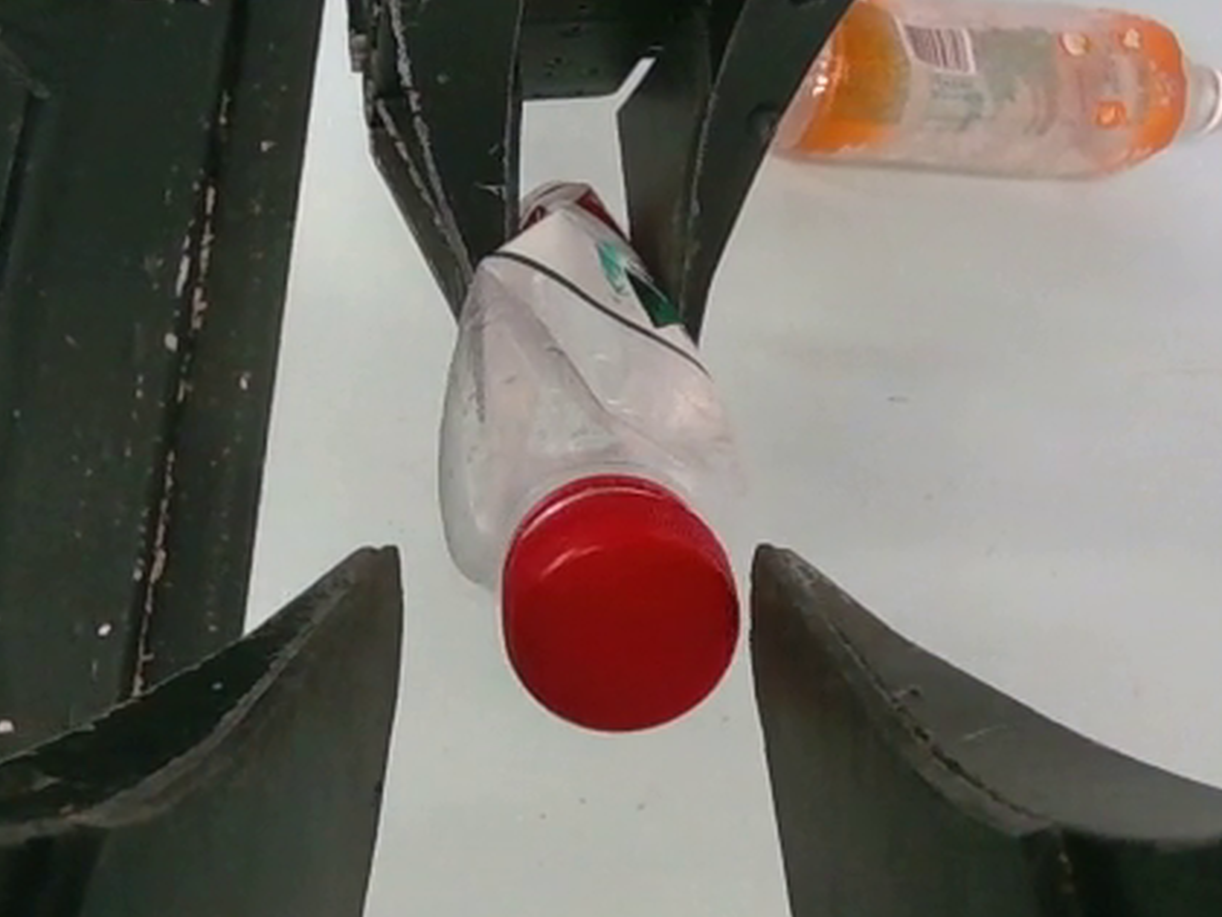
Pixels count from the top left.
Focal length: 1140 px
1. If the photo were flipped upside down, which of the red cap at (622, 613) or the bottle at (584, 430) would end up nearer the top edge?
The red cap.
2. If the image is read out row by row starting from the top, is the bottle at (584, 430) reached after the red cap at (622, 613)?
No.
